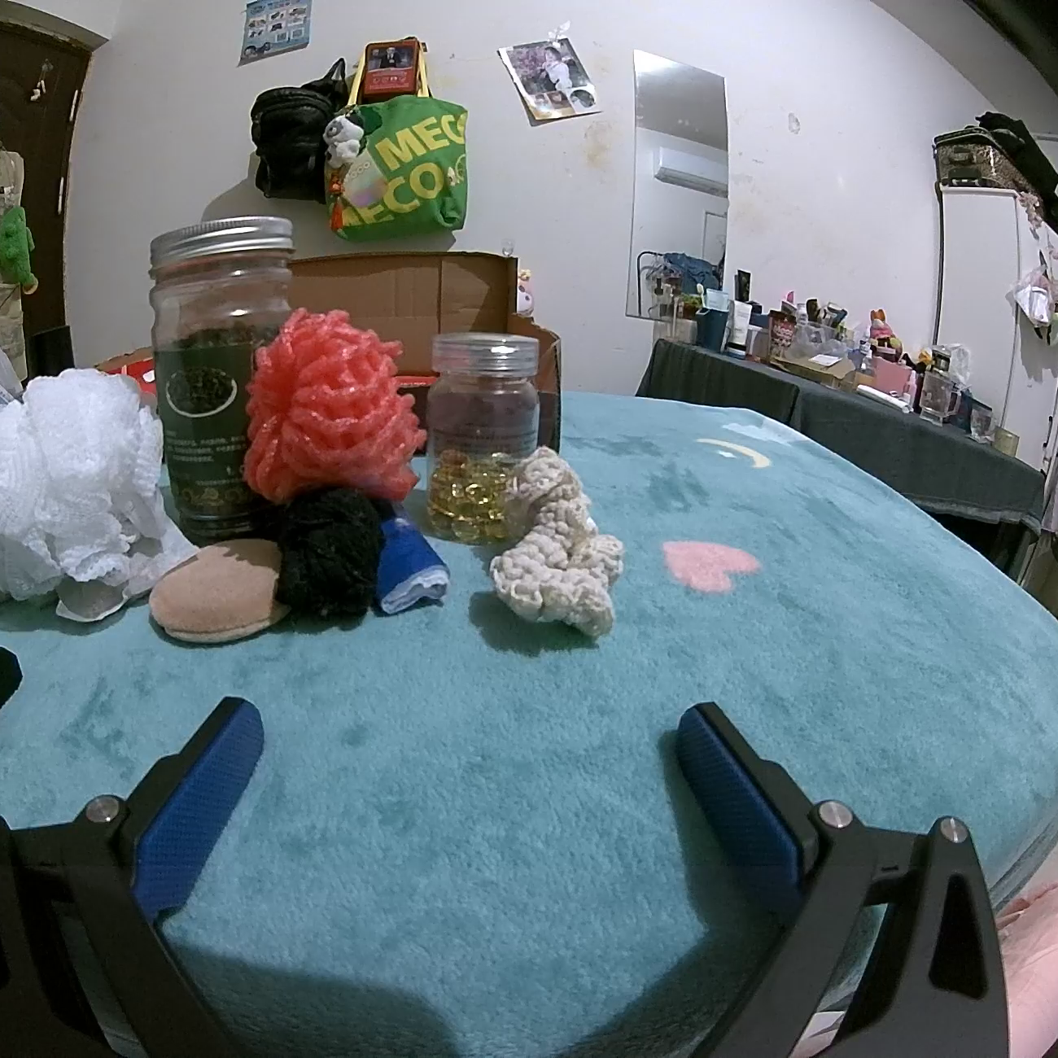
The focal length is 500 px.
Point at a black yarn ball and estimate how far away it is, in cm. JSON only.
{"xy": [327, 558], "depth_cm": 13.4}
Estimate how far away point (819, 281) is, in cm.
109.1
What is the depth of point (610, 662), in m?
0.135
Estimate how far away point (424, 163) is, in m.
0.857
